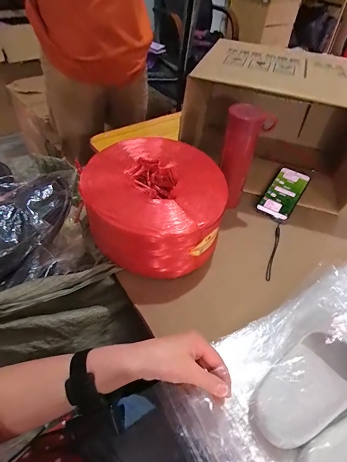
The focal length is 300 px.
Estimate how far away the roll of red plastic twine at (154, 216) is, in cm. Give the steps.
Edges: (80, 194), (228, 194)
Physical size across the view ≈ 29.1 cm
Apparent size = 228 − 80 = 148 px
Depth = focal length × physical size / apparent size = 300 × 29.1 / 148 = 59.0 cm
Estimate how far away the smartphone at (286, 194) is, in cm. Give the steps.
Edges: (297, 171), (270, 217)
Physical size across the view ≈ 12.6 cm
Apparent size = √((297 − 270)² + (217 − 171)²) = 53 px
Depth = focal length × physical size / apparent size = 300 × 12.6 / 53 = 71.3 cm
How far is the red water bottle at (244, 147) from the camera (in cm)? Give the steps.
Edges: (270, 114), (226, 208)
Physical size across the view ≈ 22.2 cm
Apparent size = √((270 − 226)² + (208 − 114)²) = 104 px
Depth = focal length × physical size / apparent size = 300 × 22.2 / 104 = 64.0 cm
